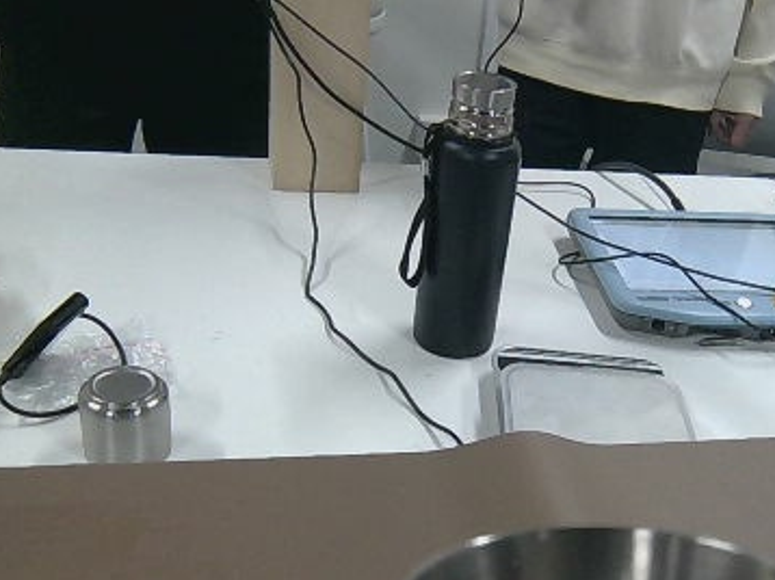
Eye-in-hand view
How wide does the black bottle measure?
=> 68mm.
If I'm looking through this camera, how far away is the black bottle?
=> 756mm.
how long the black bottle in real life
=> 231mm.
